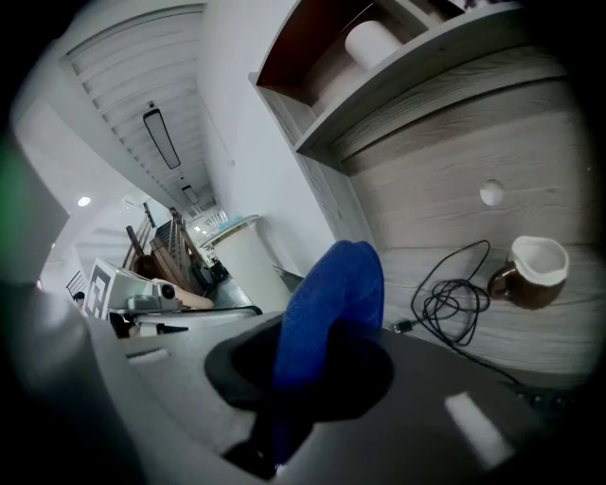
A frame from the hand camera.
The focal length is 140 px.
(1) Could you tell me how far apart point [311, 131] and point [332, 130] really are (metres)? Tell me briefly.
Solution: Roughly 0.059 meters.
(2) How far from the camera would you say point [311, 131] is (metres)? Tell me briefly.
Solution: Estimated at 0.223 meters.
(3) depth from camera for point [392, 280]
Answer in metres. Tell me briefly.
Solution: The camera is 0.272 meters from point [392, 280].
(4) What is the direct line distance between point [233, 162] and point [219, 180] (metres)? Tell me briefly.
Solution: Just about 1.190 meters.
